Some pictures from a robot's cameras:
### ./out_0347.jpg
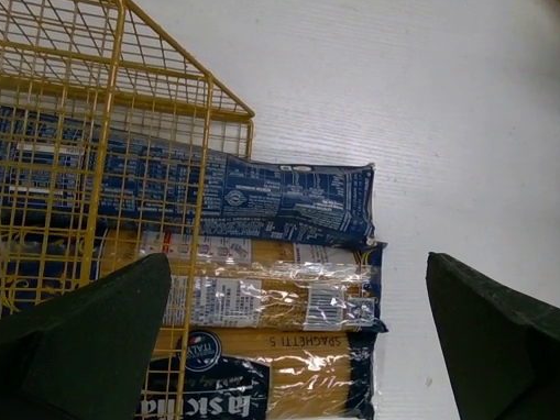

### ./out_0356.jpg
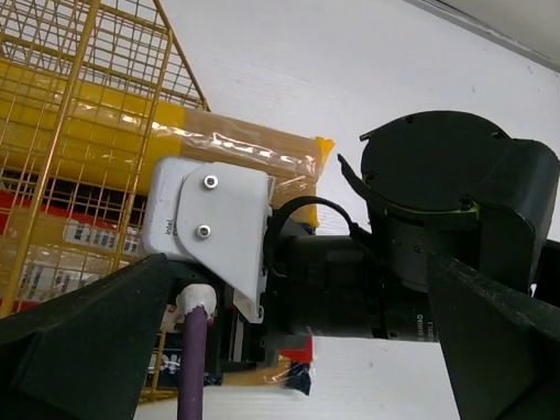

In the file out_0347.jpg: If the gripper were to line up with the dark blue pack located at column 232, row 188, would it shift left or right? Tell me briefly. I'm going with left.
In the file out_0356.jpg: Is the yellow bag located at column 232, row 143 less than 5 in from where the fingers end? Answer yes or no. No
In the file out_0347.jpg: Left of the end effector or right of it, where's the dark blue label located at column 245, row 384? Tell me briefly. Left for the dark blue label located at column 245, row 384.
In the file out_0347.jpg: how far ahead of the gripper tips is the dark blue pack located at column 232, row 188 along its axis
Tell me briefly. I'd say 4.6 in.
